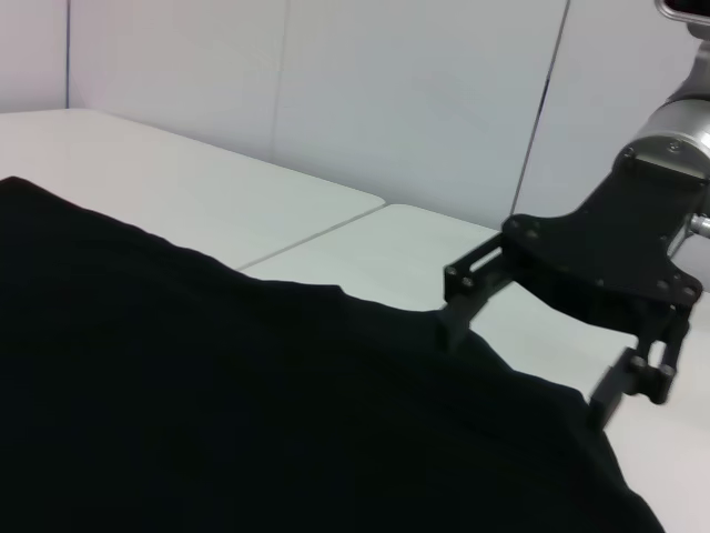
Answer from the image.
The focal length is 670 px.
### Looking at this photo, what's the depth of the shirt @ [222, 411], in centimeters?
Approximately 42.4 cm.

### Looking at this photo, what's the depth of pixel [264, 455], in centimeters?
Approximately 39.2 cm.

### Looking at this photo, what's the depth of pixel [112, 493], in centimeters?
Approximately 34.5 cm.

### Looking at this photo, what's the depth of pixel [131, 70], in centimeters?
Approximately 111.9 cm.

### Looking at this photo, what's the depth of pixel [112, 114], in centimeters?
Approximately 115.0 cm.

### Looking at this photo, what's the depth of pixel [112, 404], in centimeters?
Approximately 41.2 cm.

